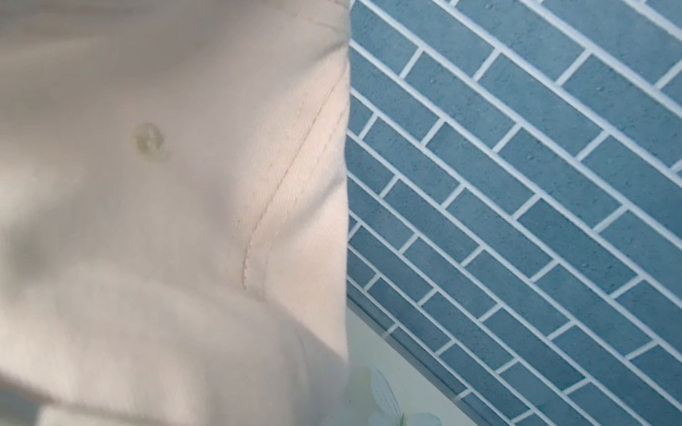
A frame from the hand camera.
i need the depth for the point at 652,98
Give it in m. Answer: 0.424 m, roughly.
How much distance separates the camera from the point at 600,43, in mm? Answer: Roughly 421 mm.
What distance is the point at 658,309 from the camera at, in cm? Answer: The depth is 48.6 cm.
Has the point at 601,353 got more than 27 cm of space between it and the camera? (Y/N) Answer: Y
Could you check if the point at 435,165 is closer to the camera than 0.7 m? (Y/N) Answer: Y
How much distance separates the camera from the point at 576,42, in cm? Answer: Depth: 42.7 cm.
